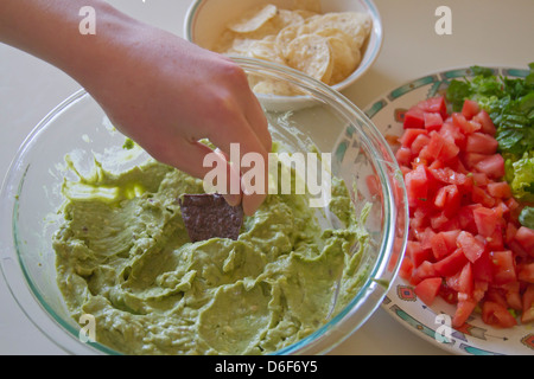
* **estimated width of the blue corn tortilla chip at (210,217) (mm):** 43
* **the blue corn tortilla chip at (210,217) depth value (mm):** 545
